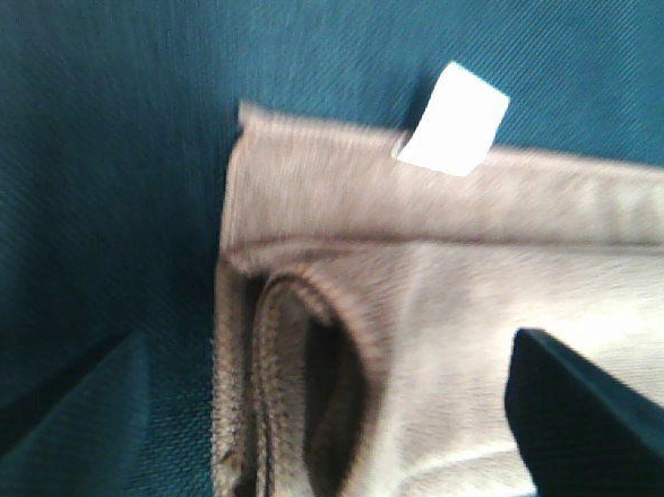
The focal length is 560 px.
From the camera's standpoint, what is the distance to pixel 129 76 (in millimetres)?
139

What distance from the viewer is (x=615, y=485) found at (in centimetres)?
8.4

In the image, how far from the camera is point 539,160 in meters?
0.20

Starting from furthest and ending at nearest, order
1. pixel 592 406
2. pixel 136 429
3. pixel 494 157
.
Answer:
pixel 494 157, pixel 136 429, pixel 592 406

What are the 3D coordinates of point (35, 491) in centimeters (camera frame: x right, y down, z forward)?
(-4.0, 3.3, 7.7)

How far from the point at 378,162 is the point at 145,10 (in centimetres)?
7.8

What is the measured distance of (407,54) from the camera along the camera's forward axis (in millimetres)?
179

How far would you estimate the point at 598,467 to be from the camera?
0.09 meters

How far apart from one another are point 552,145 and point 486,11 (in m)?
0.05

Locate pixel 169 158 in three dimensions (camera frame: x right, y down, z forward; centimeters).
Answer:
(-4.2, -2.3, 14.3)

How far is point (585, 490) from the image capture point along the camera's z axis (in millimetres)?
93

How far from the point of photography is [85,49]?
13.5cm

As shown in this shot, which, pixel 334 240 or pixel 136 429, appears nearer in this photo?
pixel 136 429

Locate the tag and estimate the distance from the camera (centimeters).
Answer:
(454, 120), 18.7 centimeters

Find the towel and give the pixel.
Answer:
(420, 315)

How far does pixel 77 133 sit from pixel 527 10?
161mm

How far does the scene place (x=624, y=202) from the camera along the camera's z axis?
0.742 ft

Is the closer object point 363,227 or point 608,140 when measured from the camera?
point 363,227

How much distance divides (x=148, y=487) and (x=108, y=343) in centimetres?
5.2
